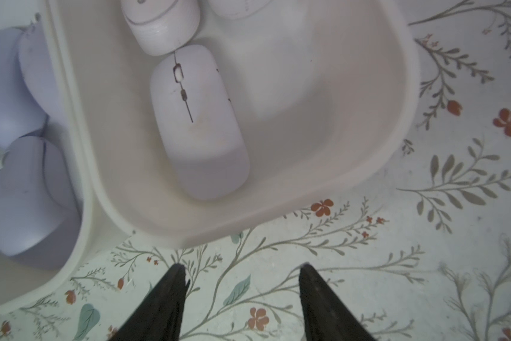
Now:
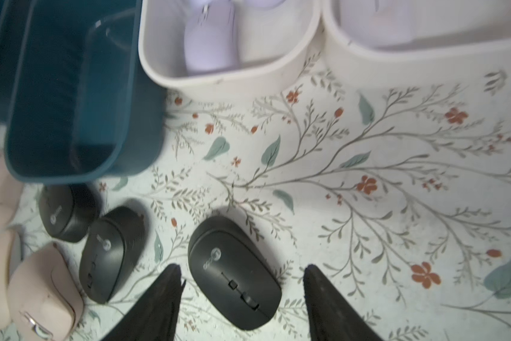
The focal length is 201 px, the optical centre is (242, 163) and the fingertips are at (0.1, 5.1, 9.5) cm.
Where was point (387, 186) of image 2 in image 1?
[279, 314]
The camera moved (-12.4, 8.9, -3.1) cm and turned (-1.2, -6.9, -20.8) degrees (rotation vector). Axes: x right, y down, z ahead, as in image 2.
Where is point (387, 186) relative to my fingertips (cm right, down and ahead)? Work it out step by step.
Match in image 1: (279, 314)
Lens distortion: small
Corrected for the turn = (279, 314) rotated by (1.2, 6.9, 20.8) degrees = (247, 317)
Parallax in x = 247 - 387 = -140 px
Pixels from centre = 247 - 242 = 5 px
Depth = (focal length × move right - pixels from centre × move ahead) / parallax = (201 × (-12.4) - 5 × (-3.1)) / (-140) = (-2492.4 - (-15.5)) / (-140) = -2476.9 / (-140) = 17.7 cm
Right of the camera ≈ 12.9 cm
Down from the camera ≈ 1.8 cm
Offset = (right, down, depth) - fingertips = (12.9, 1.8, 17.7) - (0.1, 5.1, 9.5) = (12.8, -3.3, 8.2) cm
If I closed now, would that point be between the fingertips? no
